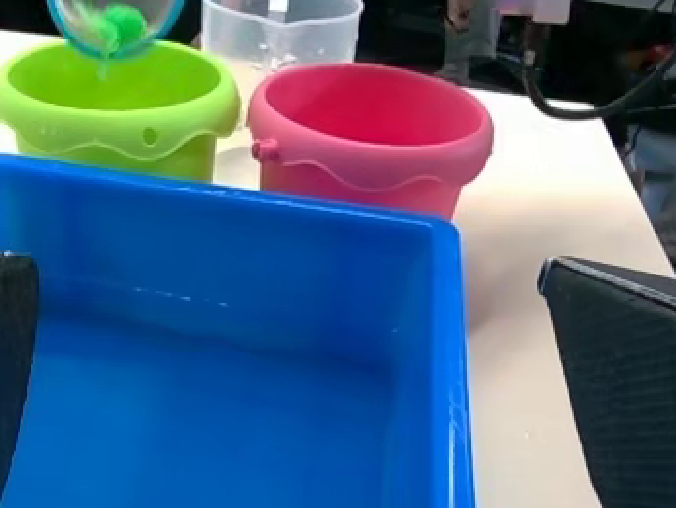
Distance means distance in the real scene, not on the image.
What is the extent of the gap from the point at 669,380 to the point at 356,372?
241 millimetres

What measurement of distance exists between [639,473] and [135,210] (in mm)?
249

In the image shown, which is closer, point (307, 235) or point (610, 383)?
point (610, 383)

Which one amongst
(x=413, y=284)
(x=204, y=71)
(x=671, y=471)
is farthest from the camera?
(x=204, y=71)

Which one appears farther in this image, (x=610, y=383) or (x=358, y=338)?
(x=358, y=338)

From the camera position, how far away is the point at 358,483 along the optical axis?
0.851 ft

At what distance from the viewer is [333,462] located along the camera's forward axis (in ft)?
0.876

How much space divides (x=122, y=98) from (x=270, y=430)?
0.713ft

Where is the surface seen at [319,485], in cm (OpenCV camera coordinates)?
(-0.7, 7.9, 25.6)

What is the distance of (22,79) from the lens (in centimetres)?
36.0

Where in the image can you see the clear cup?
(278,18)

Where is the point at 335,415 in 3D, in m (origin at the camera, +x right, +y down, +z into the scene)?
(-0.002, 0.061, 0.288)

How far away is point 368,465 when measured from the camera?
0.878 ft

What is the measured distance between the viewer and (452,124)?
389mm

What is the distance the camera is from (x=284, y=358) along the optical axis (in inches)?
12.37

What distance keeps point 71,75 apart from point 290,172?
0.463 feet

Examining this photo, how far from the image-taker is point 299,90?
398mm

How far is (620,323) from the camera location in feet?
0.278
